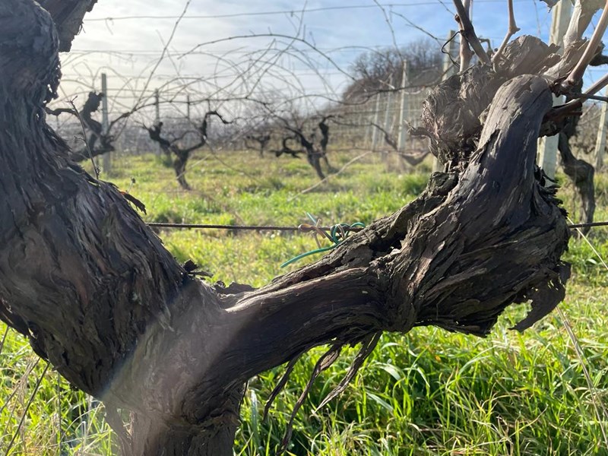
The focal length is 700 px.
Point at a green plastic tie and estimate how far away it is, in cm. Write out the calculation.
Location: (334, 235)
Endpoints: (280, 265), (361, 222)
Size in the image = √((361 − 280)² + (265 − 222)²) = 92 px
Real size ≈ 8.0 cm
Distance from the camera = focal length × real size / size in the image = 700 × 8.0 / 92 = 60.9 cm
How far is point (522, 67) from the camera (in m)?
0.495
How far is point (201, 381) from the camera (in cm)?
46.5
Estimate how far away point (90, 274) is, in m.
0.429
